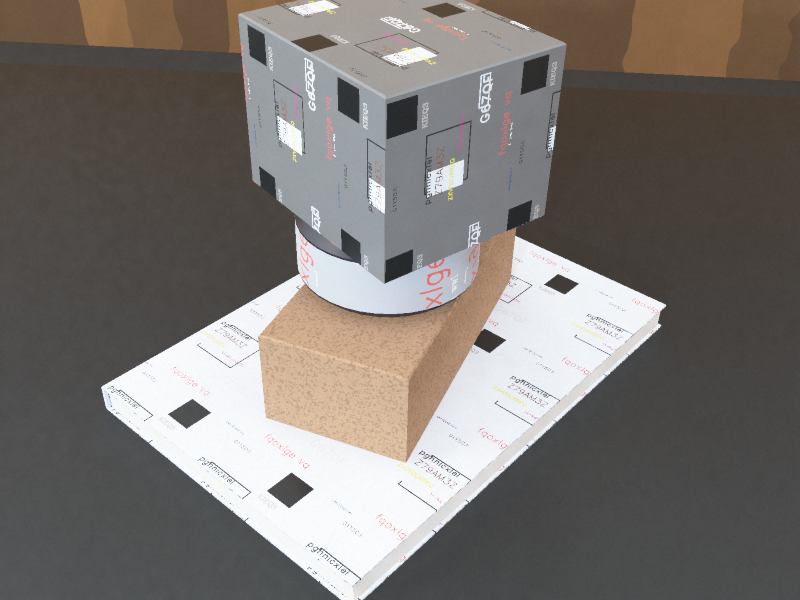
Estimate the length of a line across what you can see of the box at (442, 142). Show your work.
Physical span ≈ 13.5 cm
Endpoints: (249, 142), (553, 142)
Span in the image = 553 - 249 = 304 px
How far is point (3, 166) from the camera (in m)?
0.641
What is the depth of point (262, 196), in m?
0.614
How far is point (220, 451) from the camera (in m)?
0.406
